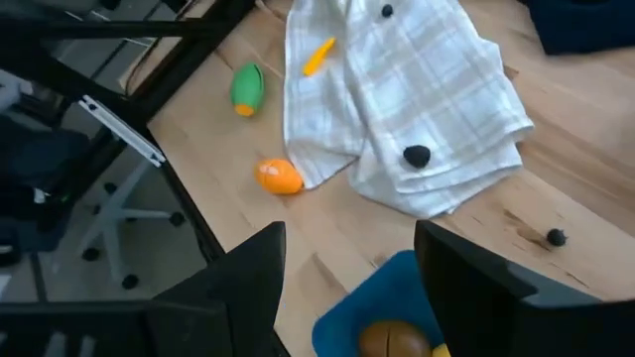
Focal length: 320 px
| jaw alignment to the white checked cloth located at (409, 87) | Right by 9 centimetres and up by 2 centimetres |
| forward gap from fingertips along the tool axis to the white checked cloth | 30 centimetres |
